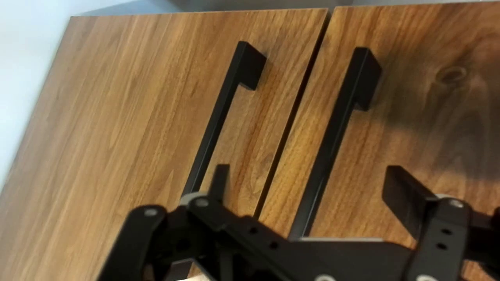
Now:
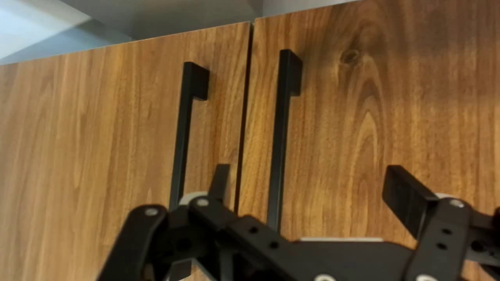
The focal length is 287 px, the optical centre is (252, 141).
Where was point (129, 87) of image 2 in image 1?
[183, 59]
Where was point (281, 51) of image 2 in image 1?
[356, 49]
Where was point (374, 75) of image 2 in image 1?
[481, 108]
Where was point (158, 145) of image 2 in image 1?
[192, 127]
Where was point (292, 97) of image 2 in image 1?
[355, 111]
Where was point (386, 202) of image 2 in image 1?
on the gripper
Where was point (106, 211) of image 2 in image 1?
[128, 180]
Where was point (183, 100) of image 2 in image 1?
[225, 84]
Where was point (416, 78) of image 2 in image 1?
out of view
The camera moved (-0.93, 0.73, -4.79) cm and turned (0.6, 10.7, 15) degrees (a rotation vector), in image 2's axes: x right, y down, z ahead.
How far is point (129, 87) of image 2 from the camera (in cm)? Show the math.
In image 1: (183, 59)
Lens distortion: small
Corrected for the turn = (183, 59) rotated by (-0.6, -10.7, -15) degrees = (103, 86)
Shift in x = 103 - 129 = -26 px
Pixels from centre = 103 - 252 = -149 px
Depth = (focal length × move right - pixels from centre × move ahead) / shift = (287 × (-0.93) - (-149) × (-4.79)) / (-26) = (-266.91 - 713.71) / (-26) = -980.62 / (-26) = 37.7 cm
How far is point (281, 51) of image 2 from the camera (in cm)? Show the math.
In image 1: (356, 49)
Lens distortion: small
Corrected for the turn = (356, 49) rotated by (-0.6, -10.7, -15) degrees = (274, 40)
Shift in y = 40 - 51 = -11 px
Pixels from centre = 40 - 141 = -101 px
Depth = (focal length × move down - pixels from centre × move ahead) / shift = (287 × 0.73 - (-101) × (-4.79)) / (-11) = (209.51 - 483.79) / (-11) = -274.28 / (-11) = 24.9 cm
